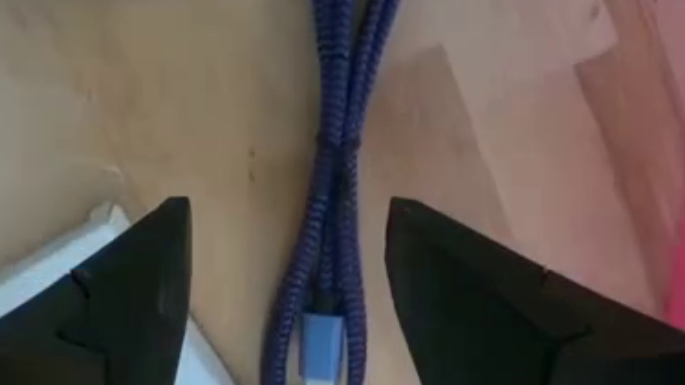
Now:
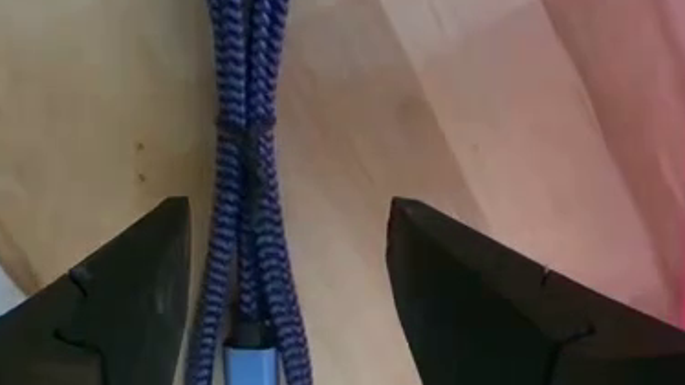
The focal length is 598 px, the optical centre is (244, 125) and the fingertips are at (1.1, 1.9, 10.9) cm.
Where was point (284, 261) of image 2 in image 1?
[355, 250]
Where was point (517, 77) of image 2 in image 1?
[549, 126]
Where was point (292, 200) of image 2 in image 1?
[366, 205]
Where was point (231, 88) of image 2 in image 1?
[332, 117]
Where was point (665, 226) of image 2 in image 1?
[657, 251]
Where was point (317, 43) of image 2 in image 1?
[396, 88]
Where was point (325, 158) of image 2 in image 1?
[394, 176]
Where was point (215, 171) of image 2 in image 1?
[311, 177]
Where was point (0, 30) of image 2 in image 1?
[160, 57]
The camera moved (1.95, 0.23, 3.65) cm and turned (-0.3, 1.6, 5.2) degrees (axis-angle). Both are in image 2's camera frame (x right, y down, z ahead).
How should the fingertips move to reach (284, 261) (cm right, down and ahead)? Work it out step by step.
Same point in image 1: (355, 250)
Lens distortion: small
Corrected for the turn = (355, 250) rotated by (0.3, -1.6, -5.2) degrees = (348, 236)
Parallax in x = 348 - 284 = 64 px
Pixels from centre = 348 - 244 = 104 px
Depth = (focal length · move right - pixels from centre · move ahead) / parallax = (598 · 1.95 - 104 · 3.65) / 64 = (1166.1 - 379.6) / 64 = 786.5 / 64 = 12.3 cm
Right of the camera = (x - centre x) · depth / focal length = (284 - 244) · 12.3 / 598 = 0.8 cm
Down from the camera = (y - centre y) · depth / focal length = (261 - 125) · 12.3 / 598 = 2.8 cm
From the fingertips = (right, down, depth) - fingertips = (0.8, 2.8, 12.3) - (1.1, 1.9, 10.9) = (-0.3, 0.9, 1.4) cm
Between the fingers? maybe
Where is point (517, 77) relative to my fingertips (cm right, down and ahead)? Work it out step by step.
Same point in image 1: (549, 126)
Lens distortion: small
Corrected for the turn = (549, 126) rotated by (0.3, -1.6, -5.2) degrees = (527, 96)
Parallax in y = 96 - 77 = 19 px
Pixels from centre = 96 - 125 = -29 px
Depth = (focal length · move down - pixels from centre · move ahead) / parallax = (598 · 0.23 - (-29) · 3.65) / 19 = (137.54 - (-105.85)) / 19 = 243.39 / 19 = 12.8 cm
Right of the camera = (x - centre x) · depth / focal length = (517 - 244) · 12.8 / 598 = 5.8 cm
Down from the camera = (y - centre y) · depth / focal length = (77 - 125) · 12.8 / 598 = -1.0 cm
From the fingertips = (right, down, depth) - fingertips = (5.8, -1.0, 12.8) - (1.1, 1.9, 10.9) = (4.7, -2.9, 1.9) cm
Between the fingers? no
